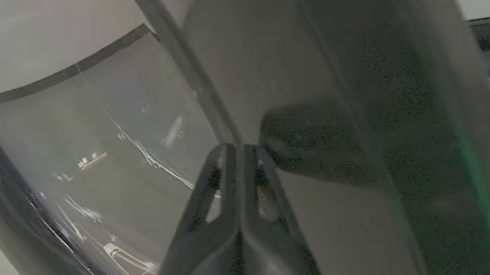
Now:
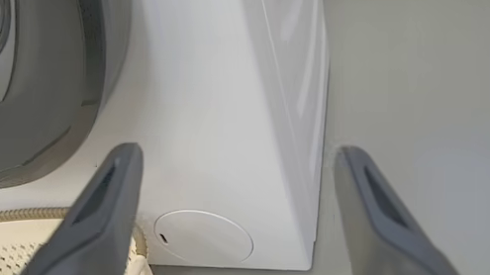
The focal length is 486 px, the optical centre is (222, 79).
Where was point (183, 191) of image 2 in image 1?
out of view
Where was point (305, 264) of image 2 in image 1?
out of view
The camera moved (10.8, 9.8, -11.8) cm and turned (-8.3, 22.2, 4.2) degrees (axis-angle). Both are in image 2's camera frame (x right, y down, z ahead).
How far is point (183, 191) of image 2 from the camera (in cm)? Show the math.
Same point in image 1: out of view, so can't triangulate
Depth ≈ 44.0 cm
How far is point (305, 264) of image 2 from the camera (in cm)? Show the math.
Same point in image 1: out of view, so can't triangulate
Depth ≈ 47.0 cm
